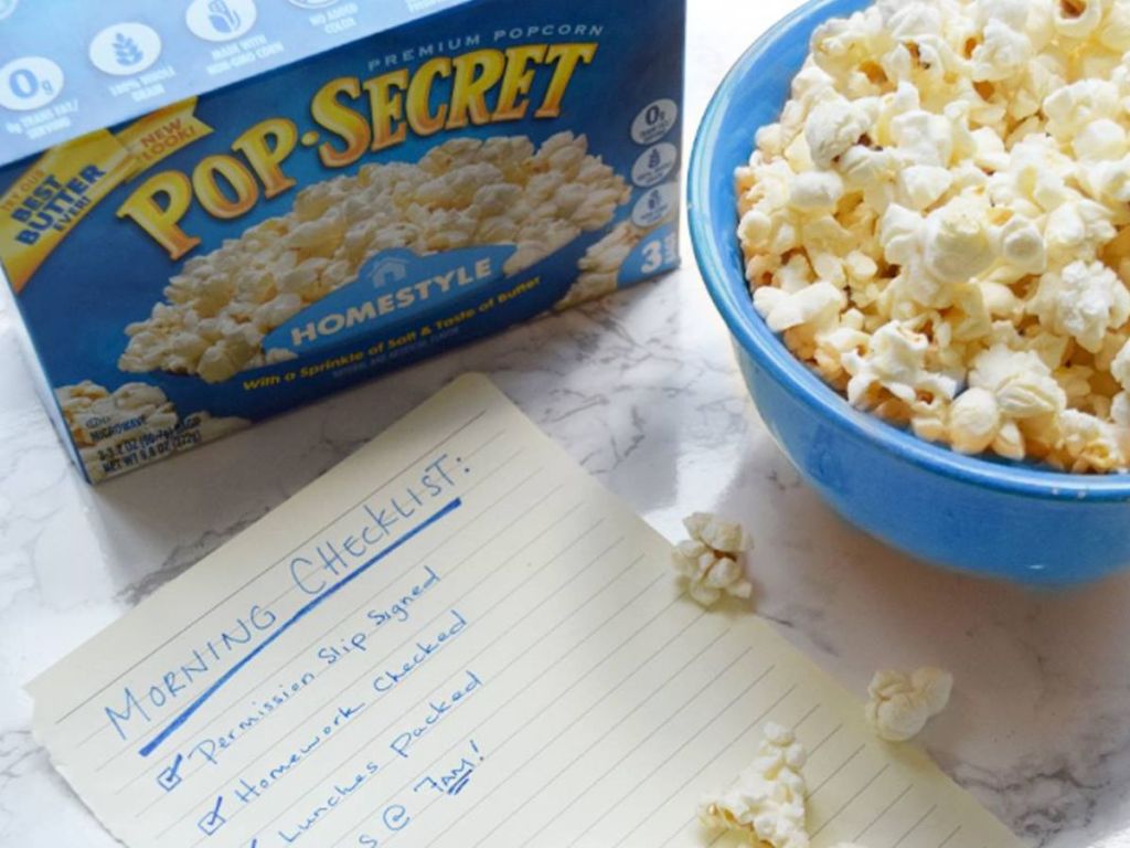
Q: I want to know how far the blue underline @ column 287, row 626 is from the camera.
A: 57.1 centimeters
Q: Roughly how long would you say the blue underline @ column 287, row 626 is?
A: 9.4 centimeters
